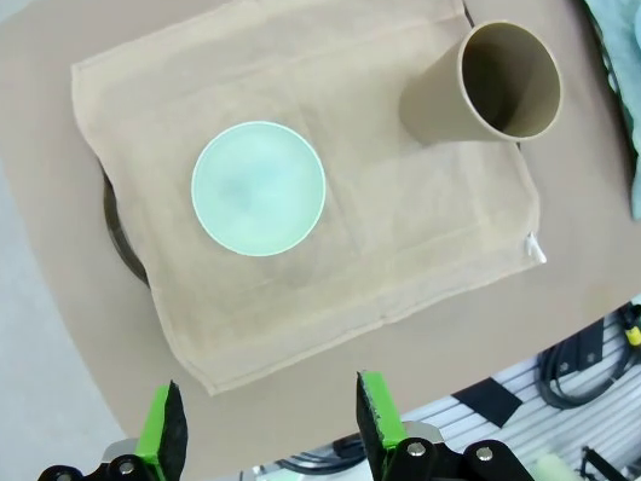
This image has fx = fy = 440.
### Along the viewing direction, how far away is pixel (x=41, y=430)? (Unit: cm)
131.2 centimeters

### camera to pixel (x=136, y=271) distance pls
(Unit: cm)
39.1 centimeters

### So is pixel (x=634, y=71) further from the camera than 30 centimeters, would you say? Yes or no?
Yes

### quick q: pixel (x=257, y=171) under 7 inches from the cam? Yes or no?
No

